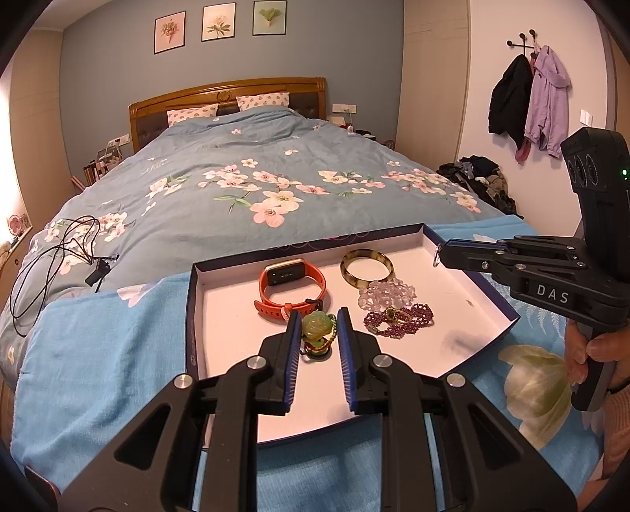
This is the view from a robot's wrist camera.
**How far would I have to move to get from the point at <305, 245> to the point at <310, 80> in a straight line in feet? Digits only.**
7.1

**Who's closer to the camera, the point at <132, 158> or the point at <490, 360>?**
point at <490, 360>

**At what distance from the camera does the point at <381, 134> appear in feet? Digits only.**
7.8

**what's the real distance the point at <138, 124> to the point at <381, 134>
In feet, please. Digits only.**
8.1

